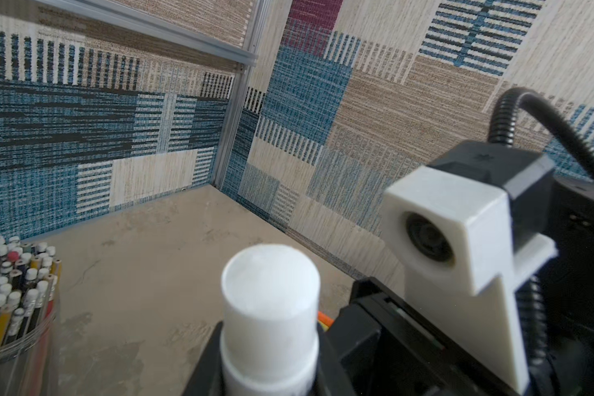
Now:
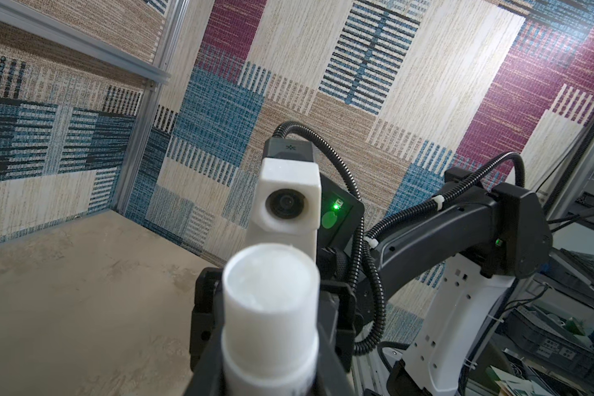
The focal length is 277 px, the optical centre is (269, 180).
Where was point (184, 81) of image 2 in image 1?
[271, 61]
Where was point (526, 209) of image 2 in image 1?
moved
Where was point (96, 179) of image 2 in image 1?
[198, 157]
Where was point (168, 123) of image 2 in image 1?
[257, 104]
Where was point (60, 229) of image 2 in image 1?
[170, 198]
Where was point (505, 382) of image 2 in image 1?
out of view
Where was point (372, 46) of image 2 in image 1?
out of view
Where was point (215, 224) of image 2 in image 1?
[299, 202]
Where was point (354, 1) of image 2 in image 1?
out of view
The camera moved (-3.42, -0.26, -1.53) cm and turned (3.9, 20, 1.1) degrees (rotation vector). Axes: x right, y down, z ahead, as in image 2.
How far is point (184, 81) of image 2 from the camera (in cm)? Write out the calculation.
Same point in image 1: (271, 61)
Lens distortion: small, but non-square pixels can throw off triangulation
Estimated depth ≈ 75.9 cm
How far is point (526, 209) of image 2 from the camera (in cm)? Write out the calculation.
Same point in image 1: it moved, so can't triangulate
Estimated depth ≈ 30.9 cm
